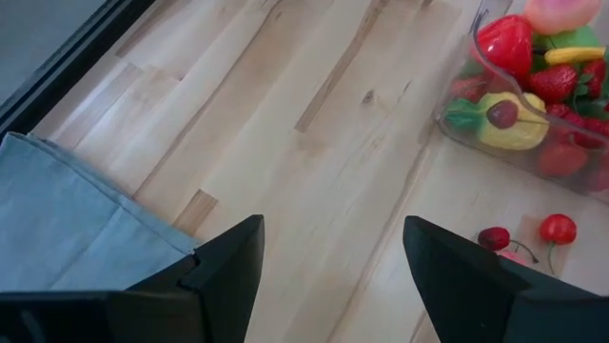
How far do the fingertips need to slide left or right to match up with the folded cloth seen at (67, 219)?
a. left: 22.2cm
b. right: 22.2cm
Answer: a
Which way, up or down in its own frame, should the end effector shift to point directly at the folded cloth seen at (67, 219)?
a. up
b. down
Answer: b
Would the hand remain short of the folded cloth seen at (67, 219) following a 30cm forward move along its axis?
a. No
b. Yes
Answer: a
